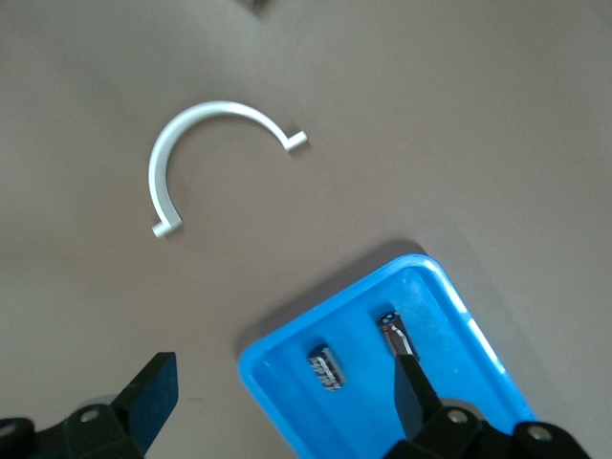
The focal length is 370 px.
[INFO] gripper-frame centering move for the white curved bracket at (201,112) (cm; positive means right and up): (-10.2, 16.8)
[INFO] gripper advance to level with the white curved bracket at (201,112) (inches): 9.3
